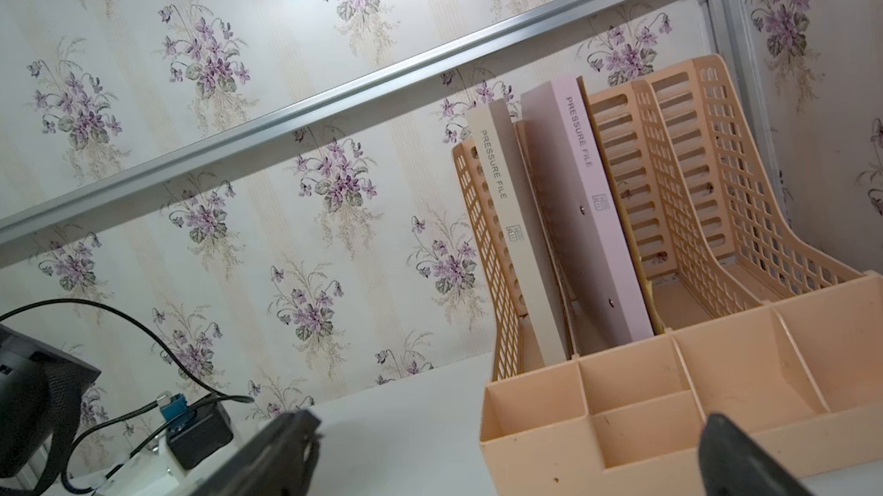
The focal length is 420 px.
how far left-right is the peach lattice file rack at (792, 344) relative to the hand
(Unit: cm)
22.0 cm right.
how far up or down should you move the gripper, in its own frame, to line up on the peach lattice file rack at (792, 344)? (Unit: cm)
14.5 cm down.
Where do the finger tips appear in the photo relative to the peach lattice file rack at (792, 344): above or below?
Below.
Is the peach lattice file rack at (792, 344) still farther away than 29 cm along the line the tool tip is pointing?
No.
